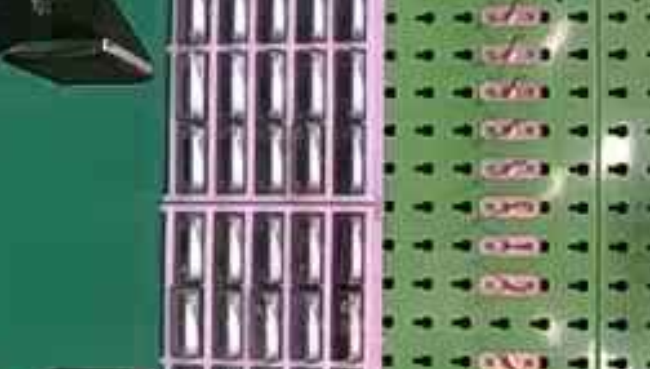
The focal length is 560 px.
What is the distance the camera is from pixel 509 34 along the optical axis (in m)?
0.72

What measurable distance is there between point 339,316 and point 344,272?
46 millimetres

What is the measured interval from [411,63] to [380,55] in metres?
0.07

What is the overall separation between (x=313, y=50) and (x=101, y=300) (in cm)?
31.9

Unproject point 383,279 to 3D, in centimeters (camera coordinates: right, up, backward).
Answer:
(7.7, -12.6, -72.2)

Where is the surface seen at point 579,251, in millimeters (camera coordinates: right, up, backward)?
(334, -88, -694)

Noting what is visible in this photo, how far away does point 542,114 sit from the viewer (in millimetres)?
698

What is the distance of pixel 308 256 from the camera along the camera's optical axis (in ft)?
1.89

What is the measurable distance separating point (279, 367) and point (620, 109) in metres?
0.52

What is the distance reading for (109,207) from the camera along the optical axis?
530 millimetres

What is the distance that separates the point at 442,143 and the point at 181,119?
0.32m

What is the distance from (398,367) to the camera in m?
0.70

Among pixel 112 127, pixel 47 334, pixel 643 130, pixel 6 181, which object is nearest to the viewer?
pixel 6 181

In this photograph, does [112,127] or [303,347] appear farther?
[303,347]

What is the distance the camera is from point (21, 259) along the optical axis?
0.43m

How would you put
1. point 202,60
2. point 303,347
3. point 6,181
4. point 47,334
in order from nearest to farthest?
point 6,181, point 47,334, point 303,347, point 202,60

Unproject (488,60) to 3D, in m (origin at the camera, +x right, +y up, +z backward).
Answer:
(0.214, 0.161, -0.717)

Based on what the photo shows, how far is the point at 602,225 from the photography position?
26.39 inches

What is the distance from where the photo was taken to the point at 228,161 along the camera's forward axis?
23.99 inches

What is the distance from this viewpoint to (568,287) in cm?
67.2

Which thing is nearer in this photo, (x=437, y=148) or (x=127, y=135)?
(x=127, y=135)

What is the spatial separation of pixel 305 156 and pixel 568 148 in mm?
346

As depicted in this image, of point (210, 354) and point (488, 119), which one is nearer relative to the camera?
point (210, 354)
